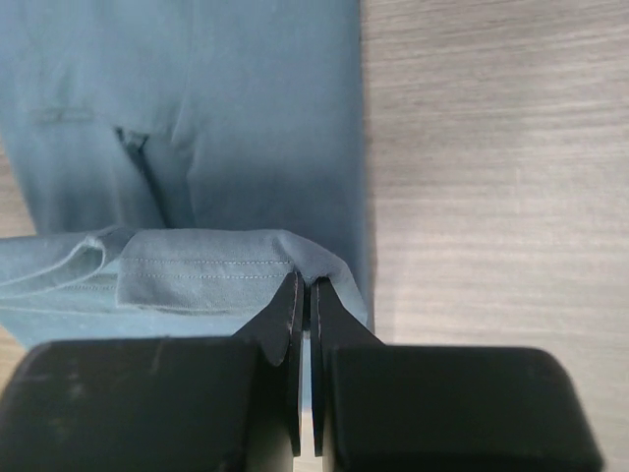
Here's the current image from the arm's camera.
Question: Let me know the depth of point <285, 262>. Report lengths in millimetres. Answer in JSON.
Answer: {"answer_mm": 150}

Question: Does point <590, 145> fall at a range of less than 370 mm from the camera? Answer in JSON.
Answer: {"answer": true}

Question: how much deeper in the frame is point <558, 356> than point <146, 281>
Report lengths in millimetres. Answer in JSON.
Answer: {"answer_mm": 50}

